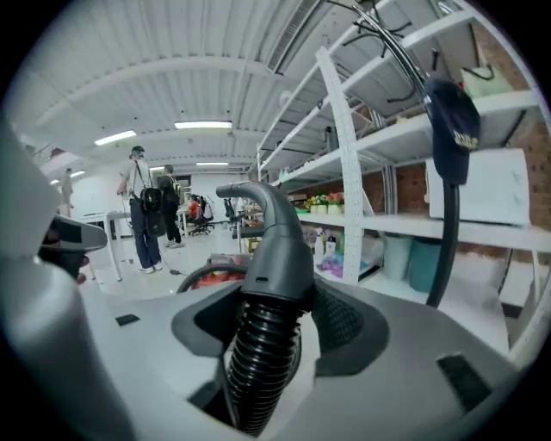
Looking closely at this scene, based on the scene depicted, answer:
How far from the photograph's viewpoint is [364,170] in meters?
1.06

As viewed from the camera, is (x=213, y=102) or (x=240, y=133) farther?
(x=240, y=133)

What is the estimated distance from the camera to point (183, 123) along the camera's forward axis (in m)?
2.01

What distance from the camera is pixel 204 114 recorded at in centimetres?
230.5

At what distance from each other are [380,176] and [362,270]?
0.88 metres

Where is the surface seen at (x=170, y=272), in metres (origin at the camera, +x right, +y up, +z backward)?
(-1.270, -0.671, -1.254)

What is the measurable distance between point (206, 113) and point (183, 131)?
39.83 inches

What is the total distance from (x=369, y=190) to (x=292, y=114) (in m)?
1.32

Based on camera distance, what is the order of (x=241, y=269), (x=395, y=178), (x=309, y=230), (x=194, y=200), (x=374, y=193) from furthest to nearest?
1. (x=194, y=200)
2. (x=309, y=230)
3. (x=374, y=193)
4. (x=395, y=178)
5. (x=241, y=269)

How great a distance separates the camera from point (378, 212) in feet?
3.61

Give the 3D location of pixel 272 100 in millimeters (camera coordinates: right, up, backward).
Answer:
(-75, 2464, -2204)

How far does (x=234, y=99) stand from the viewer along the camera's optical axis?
205.8cm

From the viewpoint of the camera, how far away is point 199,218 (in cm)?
354.4

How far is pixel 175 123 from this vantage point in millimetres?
1931

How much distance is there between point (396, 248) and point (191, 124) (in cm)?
362.2

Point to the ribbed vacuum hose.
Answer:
(256, 375)

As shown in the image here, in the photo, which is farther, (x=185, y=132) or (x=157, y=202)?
(x=185, y=132)

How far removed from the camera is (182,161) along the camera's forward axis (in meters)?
4.43
